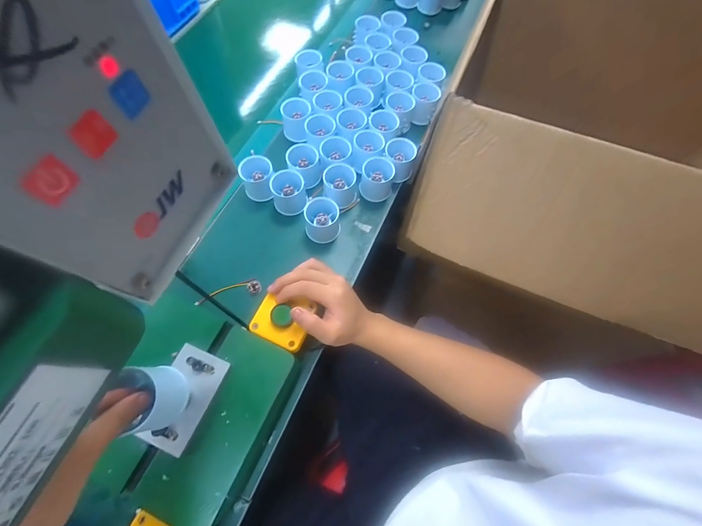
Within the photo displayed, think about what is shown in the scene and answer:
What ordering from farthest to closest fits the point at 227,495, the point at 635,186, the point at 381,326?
the point at 635,186
the point at 381,326
the point at 227,495

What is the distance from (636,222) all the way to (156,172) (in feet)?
2.37

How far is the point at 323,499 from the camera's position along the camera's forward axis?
58.2 centimetres

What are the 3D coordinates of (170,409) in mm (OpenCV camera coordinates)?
(-175, 142, 304)

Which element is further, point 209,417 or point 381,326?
point 381,326

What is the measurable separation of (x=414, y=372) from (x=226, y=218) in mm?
379

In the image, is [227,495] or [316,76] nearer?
[227,495]

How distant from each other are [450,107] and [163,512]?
554mm

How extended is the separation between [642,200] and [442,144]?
37.0 cm

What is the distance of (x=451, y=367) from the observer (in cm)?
39.8

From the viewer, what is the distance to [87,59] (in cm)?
9.0

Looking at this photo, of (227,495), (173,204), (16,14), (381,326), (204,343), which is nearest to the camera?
(16,14)

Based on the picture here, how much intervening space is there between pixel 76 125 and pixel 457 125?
40.9 cm

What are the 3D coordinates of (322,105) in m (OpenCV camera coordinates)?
(-0.051, -0.283, 0.562)

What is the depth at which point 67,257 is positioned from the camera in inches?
4.23

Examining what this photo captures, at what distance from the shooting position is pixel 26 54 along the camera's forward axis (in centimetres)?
7.8

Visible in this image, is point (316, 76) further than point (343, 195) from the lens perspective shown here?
Yes

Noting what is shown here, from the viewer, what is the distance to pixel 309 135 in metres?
0.55

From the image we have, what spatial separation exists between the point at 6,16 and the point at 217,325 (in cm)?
35.5

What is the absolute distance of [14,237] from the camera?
0.09m

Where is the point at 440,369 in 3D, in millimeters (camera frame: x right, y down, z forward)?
(116, 138, 404)

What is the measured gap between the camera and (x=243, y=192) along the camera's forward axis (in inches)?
20.85

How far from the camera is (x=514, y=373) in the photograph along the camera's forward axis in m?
0.39
